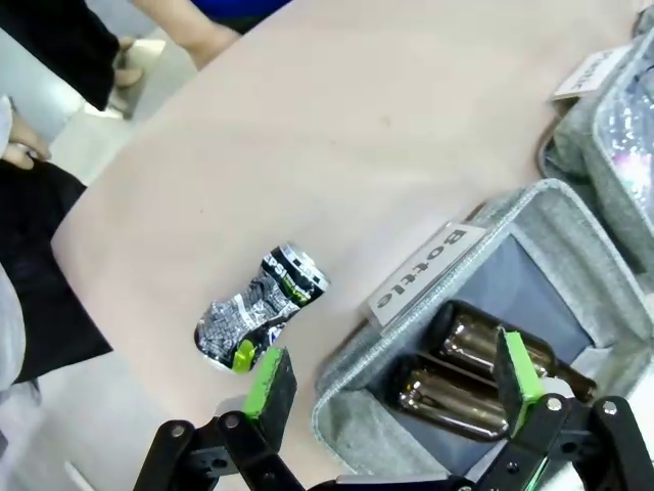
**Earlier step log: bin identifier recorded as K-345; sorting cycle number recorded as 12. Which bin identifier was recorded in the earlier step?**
K-345

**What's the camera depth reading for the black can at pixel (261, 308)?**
About 306 mm.

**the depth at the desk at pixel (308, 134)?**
I'd say 359 mm.

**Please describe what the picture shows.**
A robot gripper with green-padded fingers is positioned over a pale table holding a crushed can and grey fabric bins, one of which contains brown bottles, while people are partly visible at the edge of the scene.

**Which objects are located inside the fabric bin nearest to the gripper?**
Two brown bottles

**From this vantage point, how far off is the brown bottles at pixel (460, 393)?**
I'd say 283 mm.

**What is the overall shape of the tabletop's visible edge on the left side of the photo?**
Curved, with a rounded corner

